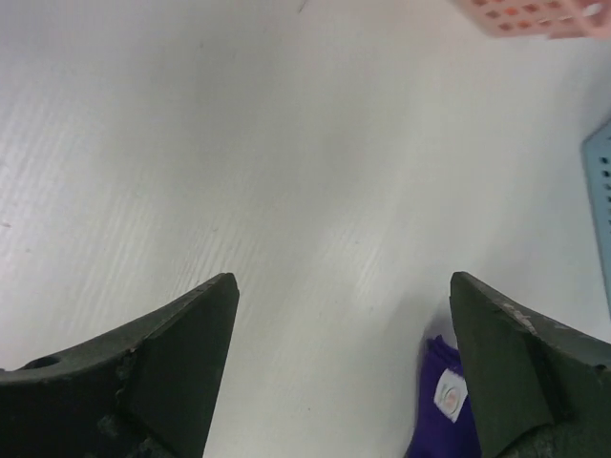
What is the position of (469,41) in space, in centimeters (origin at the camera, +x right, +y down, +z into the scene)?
(12.0, -13.8, 29.1)

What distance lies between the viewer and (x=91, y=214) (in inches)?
8.87

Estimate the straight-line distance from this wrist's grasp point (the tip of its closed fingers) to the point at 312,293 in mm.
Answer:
147

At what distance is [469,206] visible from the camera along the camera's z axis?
0.332m

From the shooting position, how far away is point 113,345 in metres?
0.088

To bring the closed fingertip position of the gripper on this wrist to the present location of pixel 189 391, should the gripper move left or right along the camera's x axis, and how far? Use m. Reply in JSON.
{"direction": "left", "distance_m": 0.042}

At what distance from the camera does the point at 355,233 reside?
0.294m

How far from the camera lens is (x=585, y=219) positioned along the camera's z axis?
405 millimetres

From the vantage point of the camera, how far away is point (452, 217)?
327 mm

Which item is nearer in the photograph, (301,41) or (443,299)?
(301,41)

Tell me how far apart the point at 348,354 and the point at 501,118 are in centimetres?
22.7

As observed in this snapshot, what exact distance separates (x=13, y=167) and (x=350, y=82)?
0.187m

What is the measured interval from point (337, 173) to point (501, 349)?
194mm

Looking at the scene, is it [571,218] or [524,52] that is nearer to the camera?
[524,52]

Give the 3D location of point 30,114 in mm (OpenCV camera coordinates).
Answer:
(-127, -54, 204)

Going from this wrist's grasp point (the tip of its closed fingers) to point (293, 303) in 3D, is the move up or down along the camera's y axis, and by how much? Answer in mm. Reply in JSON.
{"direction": "down", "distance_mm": 33}

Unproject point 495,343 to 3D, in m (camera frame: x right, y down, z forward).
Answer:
(0.048, 0.029, 0.099)

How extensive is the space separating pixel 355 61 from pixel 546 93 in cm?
19.2

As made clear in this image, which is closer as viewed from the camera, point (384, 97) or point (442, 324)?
point (384, 97)

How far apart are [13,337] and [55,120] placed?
4.45 inches

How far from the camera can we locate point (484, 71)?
0.304 metres

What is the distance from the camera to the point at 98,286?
0.236 meters

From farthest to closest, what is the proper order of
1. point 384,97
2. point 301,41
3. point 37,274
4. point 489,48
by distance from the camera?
point 489,48, point 384,97, point 301,41, point 37,274

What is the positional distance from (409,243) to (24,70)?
9.95 inches

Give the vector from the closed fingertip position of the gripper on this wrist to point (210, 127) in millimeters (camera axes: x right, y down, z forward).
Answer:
(-66, -76, 89)

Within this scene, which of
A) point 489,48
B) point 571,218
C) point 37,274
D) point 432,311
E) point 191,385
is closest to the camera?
point 191,385

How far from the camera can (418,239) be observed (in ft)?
1.048
